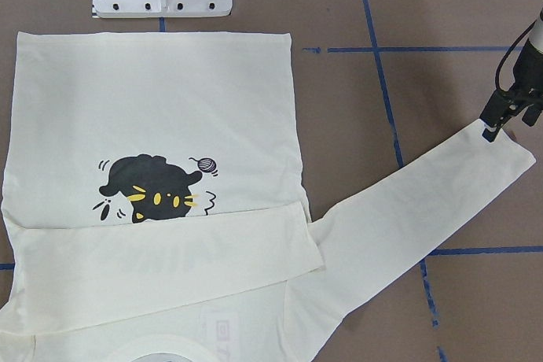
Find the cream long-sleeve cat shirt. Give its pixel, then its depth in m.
(163, 236), 0.841 m
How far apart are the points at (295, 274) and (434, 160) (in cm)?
32.8
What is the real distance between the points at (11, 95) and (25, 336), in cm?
41.8
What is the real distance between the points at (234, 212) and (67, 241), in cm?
26.5
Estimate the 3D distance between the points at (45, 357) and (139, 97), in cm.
45.5
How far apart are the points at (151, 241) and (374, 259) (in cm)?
34.9
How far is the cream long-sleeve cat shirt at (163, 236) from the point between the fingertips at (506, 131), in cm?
61.5
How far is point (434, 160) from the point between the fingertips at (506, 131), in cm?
13.8
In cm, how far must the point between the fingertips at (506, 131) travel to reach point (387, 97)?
20.6
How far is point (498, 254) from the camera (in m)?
0.863
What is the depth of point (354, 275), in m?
0.839
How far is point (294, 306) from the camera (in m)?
0.810
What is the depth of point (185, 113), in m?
0.942
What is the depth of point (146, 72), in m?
0.973
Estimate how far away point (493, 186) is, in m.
0.914
